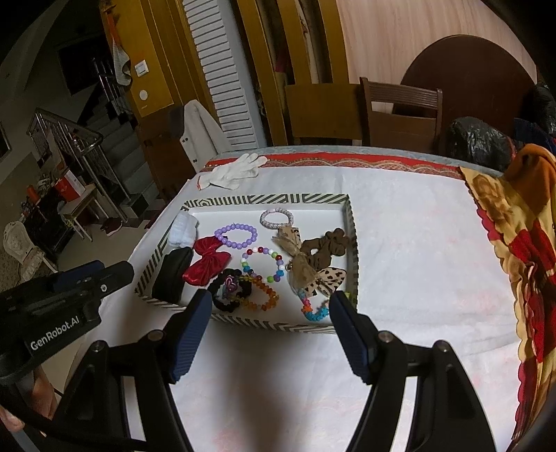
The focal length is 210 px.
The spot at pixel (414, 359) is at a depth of 6.1 cm.
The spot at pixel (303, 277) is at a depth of 26.5 cm.
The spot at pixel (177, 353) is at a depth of 7.1 cm.
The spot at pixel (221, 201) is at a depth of 41.2 cm.
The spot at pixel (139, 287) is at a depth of 30.2 cm.
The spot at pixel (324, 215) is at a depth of 36.8 cm.
